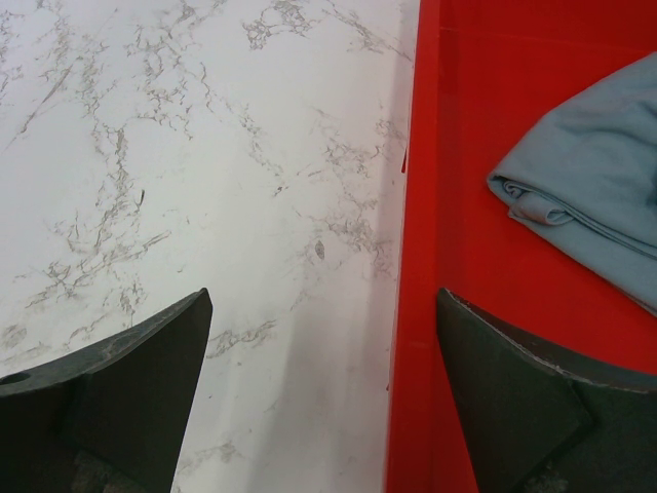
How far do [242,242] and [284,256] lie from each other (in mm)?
28

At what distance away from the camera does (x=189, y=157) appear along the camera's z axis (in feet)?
0.947

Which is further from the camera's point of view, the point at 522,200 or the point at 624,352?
the point at 522,200

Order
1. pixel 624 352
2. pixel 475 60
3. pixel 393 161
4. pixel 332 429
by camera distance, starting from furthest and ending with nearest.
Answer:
pixel 475 60 > pixel 393 161 > pixel 624 352 > pixel 332 429

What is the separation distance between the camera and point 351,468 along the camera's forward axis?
0.186m

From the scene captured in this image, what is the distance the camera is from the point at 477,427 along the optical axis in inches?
4.34

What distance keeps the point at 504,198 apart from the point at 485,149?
0.169 feet

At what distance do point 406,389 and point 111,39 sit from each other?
1.330ft

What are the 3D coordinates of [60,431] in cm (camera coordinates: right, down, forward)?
(-4.4, 3.1, 6.6)

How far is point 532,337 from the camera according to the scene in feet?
0.323

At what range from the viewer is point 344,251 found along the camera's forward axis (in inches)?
9.84

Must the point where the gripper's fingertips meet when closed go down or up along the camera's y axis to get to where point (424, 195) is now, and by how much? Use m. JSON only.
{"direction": "up", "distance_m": 0.043}

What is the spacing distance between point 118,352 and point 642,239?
278 mm

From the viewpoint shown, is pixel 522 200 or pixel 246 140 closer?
pixel 522 200

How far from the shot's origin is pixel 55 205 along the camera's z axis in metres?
0.263

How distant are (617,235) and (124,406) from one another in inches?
10.65

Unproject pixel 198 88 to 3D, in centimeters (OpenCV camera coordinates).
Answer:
(-10.6, -13.1, 33.1)

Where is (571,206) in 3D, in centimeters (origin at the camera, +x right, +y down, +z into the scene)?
(14.9, -2.5, 24.3)

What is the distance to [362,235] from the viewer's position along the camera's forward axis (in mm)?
256

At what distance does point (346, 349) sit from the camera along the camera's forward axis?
0.217 metres

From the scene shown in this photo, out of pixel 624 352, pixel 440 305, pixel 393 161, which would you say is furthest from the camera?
pixel 393 161

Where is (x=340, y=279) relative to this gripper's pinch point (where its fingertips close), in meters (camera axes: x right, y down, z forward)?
(0.010, -0.002, 0.090)

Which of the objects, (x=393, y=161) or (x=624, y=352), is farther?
(x=393, y=161)

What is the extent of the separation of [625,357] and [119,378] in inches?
9.72

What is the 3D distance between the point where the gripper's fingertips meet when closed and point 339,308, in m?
0.082

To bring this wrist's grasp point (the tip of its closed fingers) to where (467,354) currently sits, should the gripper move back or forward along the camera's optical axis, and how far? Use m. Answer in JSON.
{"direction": "back", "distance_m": 0.031}

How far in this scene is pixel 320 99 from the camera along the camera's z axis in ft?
1.073
